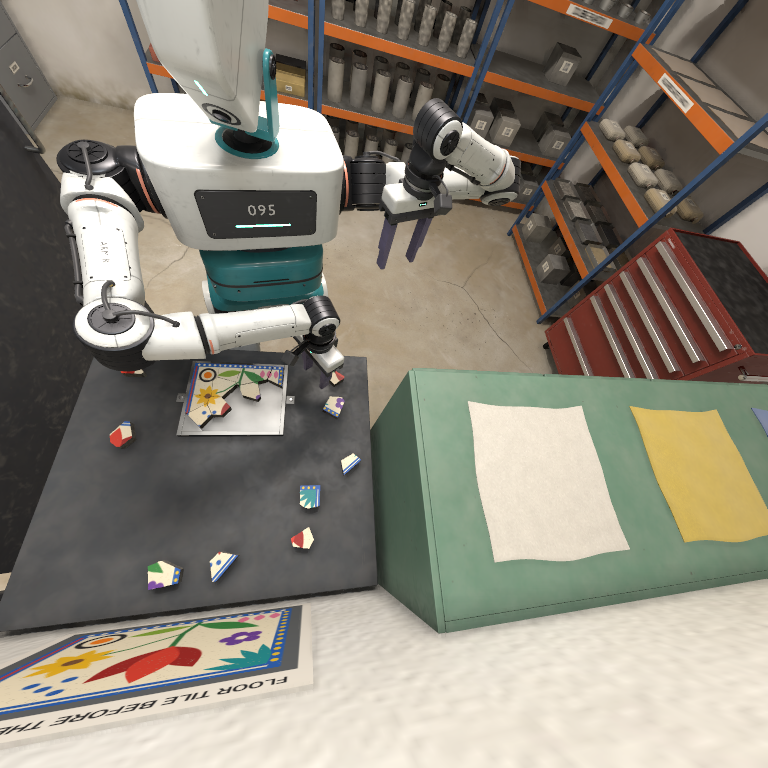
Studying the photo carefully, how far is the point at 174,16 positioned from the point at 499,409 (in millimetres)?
657

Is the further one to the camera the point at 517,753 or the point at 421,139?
the point at 421,139

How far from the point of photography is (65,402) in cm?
96.9

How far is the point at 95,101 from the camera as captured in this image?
226.1cm

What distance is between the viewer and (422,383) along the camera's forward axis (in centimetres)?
56.3

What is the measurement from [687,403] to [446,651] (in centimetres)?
77.3

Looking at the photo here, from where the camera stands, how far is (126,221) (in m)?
0.482

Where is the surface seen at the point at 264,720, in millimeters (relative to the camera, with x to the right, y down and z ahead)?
(-99, 279, 249)

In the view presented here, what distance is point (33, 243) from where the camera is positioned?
828mm

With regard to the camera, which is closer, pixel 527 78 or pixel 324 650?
pixel 324 650

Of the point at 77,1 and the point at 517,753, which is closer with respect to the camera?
the point at 517,753

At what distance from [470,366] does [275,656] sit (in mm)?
1856

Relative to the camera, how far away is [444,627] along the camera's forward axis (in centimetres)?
40.9

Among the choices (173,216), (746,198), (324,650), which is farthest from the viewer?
(746,198)

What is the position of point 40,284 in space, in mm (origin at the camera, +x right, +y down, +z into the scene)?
(-978, -283, 857)

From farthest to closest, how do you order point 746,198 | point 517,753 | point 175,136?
1. point 746,198
2. point 175,136
3. point 517,753

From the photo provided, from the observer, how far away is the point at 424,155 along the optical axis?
0.496m

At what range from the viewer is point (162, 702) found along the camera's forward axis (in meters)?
0.279

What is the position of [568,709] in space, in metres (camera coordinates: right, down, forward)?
(0.144, 0.255, 0.235)

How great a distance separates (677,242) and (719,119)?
1.874 feet

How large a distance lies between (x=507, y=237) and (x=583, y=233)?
78.9 cm

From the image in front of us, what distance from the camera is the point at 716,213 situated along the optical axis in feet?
5.345

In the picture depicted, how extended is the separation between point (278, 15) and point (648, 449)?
266.8 cm
